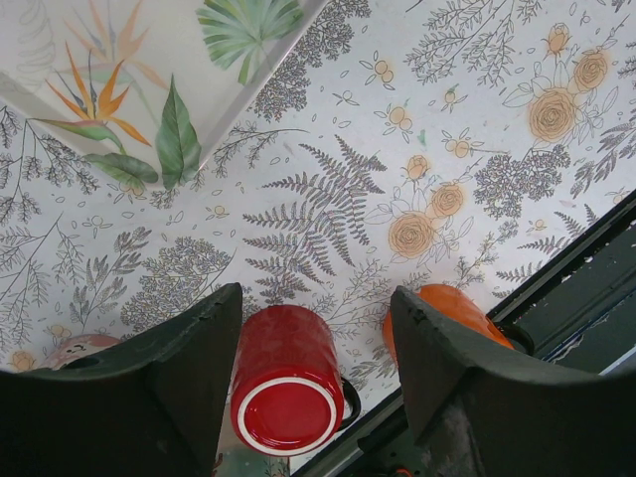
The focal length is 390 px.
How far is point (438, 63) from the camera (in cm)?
28.8
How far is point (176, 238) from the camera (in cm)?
31.0
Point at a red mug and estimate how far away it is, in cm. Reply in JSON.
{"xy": [290, 393], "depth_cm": 26.6}
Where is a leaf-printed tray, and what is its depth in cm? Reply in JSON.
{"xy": [140, 83], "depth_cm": 26.8}
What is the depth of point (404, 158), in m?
0.31
